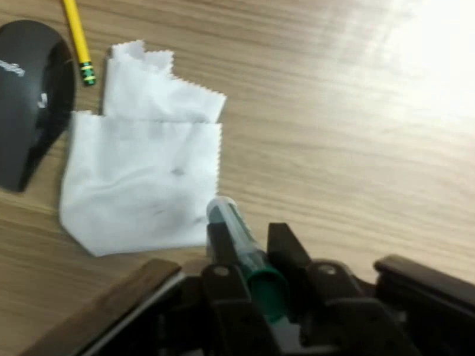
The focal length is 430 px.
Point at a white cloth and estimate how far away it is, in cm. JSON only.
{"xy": [141, 178], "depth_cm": 29.1}
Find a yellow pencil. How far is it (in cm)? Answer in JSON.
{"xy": [85, 74], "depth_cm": 28.3}
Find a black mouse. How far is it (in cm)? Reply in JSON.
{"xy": [12, 105], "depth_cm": 25.4}
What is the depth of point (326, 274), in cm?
12.0
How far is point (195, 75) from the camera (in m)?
0.284
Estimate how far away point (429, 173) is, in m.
0.285
